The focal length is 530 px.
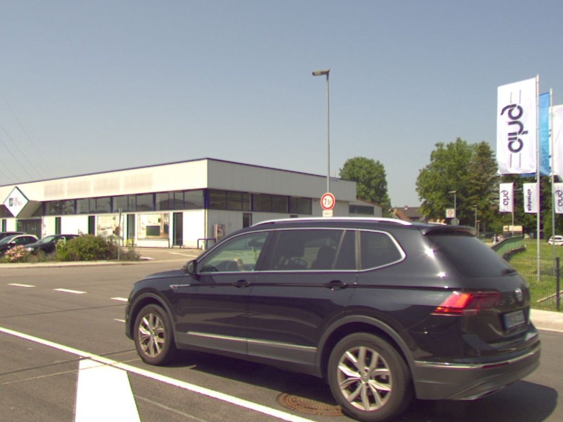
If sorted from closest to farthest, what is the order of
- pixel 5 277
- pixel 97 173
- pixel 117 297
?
pixel 117 297 < pixel 5 277 < pixel 97 173

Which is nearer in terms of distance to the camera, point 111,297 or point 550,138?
point 111,297

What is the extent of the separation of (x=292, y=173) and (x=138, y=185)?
13.2m

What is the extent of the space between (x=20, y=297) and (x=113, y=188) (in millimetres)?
34418

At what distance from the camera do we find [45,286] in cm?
1426

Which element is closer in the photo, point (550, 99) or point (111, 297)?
point (111, 297)

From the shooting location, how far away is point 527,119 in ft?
70.6

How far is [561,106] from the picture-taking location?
26197 millimetres

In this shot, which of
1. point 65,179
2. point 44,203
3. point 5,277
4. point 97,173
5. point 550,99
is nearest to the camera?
point 5,277

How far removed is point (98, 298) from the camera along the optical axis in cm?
1183

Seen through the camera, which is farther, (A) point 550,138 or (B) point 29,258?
(B) point 29,258

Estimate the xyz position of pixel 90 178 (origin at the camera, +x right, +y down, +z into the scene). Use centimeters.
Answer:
(-1742, -289, 4685)

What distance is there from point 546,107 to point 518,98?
2730mm

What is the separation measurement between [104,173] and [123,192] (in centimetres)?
330

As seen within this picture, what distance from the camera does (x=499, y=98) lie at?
73.4ft

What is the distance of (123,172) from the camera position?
4393 cm

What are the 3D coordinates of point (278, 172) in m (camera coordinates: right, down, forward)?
(-0.36, -3.20, 44.75)

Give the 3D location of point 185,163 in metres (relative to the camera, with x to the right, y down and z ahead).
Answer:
(-7.34, -3.48, 39.29)

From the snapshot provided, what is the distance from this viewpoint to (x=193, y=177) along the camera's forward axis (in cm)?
3861

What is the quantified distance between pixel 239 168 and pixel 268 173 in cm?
369

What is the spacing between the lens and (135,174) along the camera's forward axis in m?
42.9

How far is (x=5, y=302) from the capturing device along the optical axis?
10965 millimetres

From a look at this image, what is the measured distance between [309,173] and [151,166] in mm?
14580
